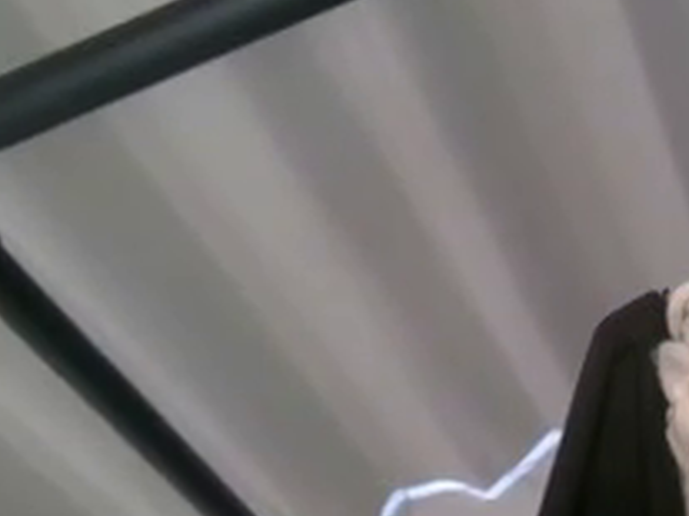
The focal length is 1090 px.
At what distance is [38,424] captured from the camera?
1.45m

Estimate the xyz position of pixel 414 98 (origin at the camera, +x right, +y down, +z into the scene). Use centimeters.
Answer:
(7.9, -16.7, 117.1)

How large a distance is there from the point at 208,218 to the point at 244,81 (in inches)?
7.24

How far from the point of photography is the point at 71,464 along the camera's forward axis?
1.50 m

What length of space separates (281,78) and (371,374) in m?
0.47

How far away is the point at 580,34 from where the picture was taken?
45.16 inches

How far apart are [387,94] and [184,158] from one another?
0.727 ft

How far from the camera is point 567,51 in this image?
1.16m

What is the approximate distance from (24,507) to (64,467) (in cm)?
8.6

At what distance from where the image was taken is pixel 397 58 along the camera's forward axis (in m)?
1.14

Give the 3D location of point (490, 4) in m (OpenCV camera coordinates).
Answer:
(0.153, -0.257, 1.122)

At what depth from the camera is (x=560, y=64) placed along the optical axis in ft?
3.85

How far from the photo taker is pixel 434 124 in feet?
3.91

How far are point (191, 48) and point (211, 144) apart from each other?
83.6 centimetres

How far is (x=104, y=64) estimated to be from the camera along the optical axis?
1.215 feet

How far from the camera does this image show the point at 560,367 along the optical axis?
1.45m

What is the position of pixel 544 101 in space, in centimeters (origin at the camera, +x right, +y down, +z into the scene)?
(22.4, -17.4, 120.7)
